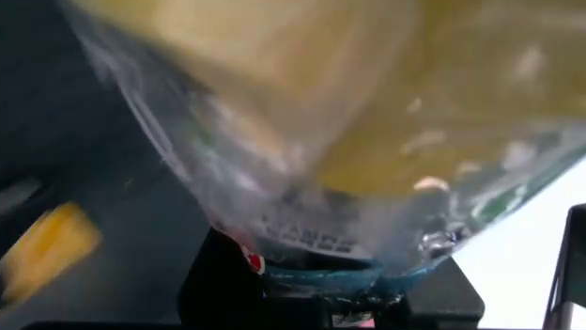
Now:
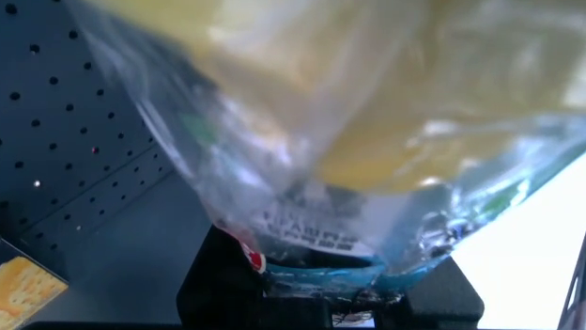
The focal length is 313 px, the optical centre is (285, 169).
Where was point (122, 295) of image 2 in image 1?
[147, 249]
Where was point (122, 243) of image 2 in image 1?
[148, 208]
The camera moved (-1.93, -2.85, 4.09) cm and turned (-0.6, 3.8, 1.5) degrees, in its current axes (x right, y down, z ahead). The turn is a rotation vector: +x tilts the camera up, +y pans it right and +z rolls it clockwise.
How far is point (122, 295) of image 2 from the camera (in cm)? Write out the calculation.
Same point in image 1: (147, 249)
Lens distortion: small
Without the rotation = (147, 249) rotated by (0.6, -3.8, -1.5) degrees = (124, 252)
Parallax in y = 252 − 295 = -43 px
Pixels from centre = 252 − 169 = 83 px
Depth = (focal length × move down − pixels from centre × move ahead) ÷ parallax = (313 × (-2.85) − 83 × 4.09) ÷ (-43) = (-892.05 − 339.47) ÷ (-43) = -1231.52 ÷ (-43) = 28.6 cm
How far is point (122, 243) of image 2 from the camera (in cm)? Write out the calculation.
Same point in image 1: (148, 208)
Lens distortion: small
Without the rotation = (148, 208) rotated by (0.6, -3.8, -1.5) degrees = (124, 210)
Parallax in y = 210 − 243 = -33 px
Pixels from centre = 210 − 169 = 41 px
Depth = (focal length × move down − pixels from centre × move ahead) ÷ parallax = (313 × (-2.85) − 41 × 4.09) ÷ (-33) = (-892.05 − 167.69) ÷ (-33) = -1059.74 ÷ (-33) = 32.1 cm
